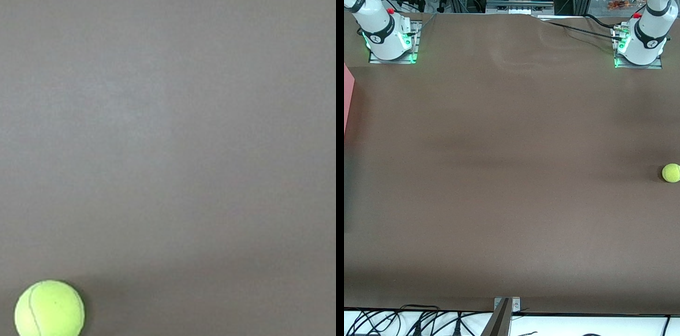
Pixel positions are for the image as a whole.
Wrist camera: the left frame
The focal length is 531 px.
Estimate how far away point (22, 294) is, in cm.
50.5
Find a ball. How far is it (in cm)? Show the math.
Position in the image: (49, 313)
Edges: (14, 316), (85, 316)
Span in pixels = 85 - 14 = 71 px
Actual span ≈ 6.6 cm
Distance = focal length · actual span / span in pixels = 531 · 6.6 / 71 = 49.4 cm
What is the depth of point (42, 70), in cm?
53.1
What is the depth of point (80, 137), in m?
0.534
